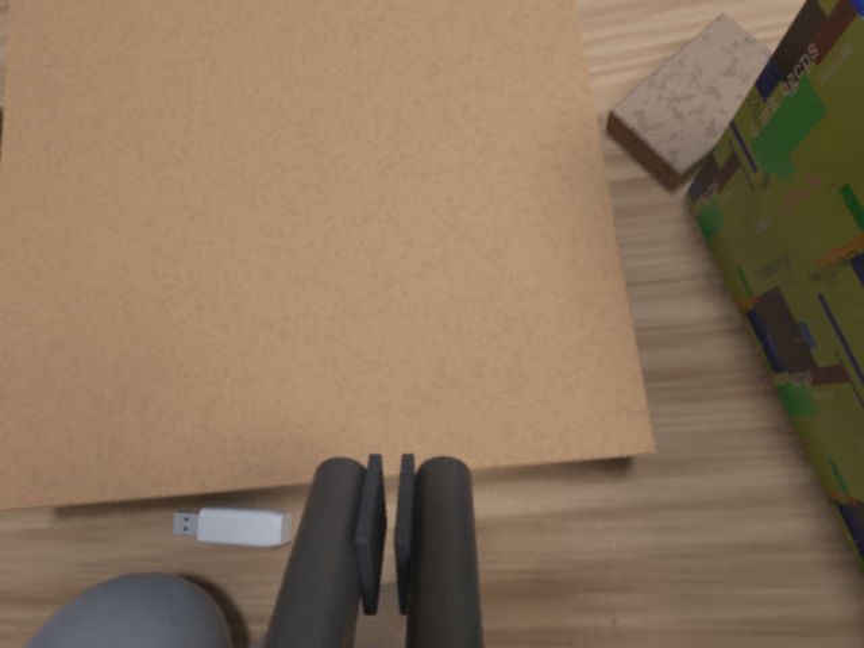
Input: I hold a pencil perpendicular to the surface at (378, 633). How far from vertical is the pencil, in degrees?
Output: 90
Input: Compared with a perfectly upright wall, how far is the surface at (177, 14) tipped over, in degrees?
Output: 90
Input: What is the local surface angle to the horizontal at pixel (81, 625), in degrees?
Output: 50
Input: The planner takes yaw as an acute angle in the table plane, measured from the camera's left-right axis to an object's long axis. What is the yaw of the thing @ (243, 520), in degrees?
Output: 1
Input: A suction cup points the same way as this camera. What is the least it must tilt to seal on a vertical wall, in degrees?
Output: 75
